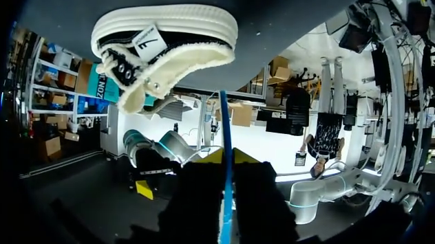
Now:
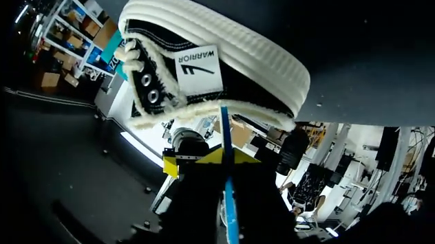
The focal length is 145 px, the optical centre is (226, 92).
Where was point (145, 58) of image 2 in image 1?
[117, 56]
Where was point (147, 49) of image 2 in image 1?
[116, 49]
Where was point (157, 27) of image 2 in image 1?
[117, 33]
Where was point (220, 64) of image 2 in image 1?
[160, 32]
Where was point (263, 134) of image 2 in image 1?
[262, 104]
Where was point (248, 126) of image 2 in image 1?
[246, 103]
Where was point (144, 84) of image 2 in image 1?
[121, 71]
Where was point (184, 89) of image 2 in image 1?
[145, 58]
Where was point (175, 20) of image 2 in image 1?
[127, 23]
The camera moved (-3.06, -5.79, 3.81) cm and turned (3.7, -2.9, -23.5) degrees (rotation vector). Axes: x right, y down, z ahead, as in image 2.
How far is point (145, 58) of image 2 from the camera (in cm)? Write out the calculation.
Same point in image 1: (117, 56)
Lens distortion: too large to triangulate
Depth by eye: about 12.1 cm
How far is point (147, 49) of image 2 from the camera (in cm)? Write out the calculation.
Same point in image 1: (116, 49)
Lens distortion: too large to triangulate
Depth by eye: about 11.6 cm
